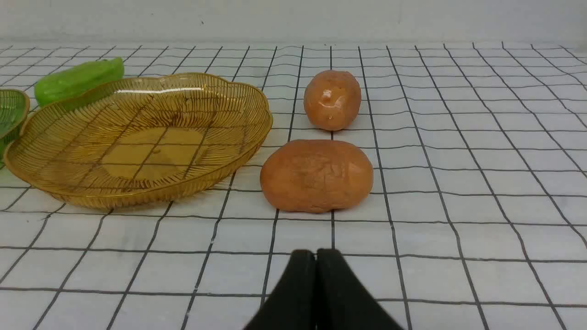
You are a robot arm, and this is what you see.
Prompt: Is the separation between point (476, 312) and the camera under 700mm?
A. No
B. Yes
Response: B

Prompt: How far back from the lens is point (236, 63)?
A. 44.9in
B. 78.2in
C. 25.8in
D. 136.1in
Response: C

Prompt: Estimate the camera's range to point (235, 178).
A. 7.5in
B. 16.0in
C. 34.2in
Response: B

